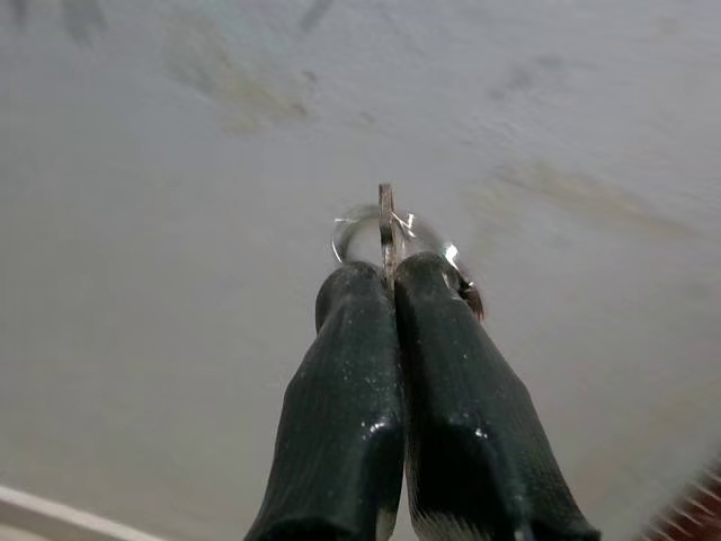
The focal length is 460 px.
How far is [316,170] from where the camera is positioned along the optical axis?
39.0 centimetres

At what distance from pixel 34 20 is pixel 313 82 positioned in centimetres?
23.3

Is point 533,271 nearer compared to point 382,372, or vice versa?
point 382,372

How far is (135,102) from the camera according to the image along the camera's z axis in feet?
1.28

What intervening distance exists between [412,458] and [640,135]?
0.36 meters

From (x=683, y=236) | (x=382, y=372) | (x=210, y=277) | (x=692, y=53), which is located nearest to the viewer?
(x=382, y=372)

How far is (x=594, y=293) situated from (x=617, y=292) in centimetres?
1.9

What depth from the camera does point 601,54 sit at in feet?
1.04

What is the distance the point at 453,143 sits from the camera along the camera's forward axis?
0.36 meters

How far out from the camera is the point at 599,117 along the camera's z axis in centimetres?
33.7

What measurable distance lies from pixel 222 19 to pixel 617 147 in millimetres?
312

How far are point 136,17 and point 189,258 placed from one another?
21.0 centimetres

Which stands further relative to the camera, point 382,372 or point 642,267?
point 642,267

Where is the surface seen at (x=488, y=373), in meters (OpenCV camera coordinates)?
(0.017, 0.015, 0.063)

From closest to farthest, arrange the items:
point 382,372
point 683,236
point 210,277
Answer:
point 382,372 < point 683,236 < point 210,277

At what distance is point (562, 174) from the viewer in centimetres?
35.9

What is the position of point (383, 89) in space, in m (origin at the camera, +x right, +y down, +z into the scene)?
(0.018, -0.132, 0.352)

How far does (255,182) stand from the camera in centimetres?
40.5

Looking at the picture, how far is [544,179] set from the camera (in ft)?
1.19

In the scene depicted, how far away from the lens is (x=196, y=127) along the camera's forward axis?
1.283 feet

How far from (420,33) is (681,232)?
256mm

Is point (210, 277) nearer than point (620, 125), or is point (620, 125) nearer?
point (620, 125)

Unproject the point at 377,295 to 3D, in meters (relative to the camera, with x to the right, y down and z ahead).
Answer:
(0.003, 0.006, 0.078)
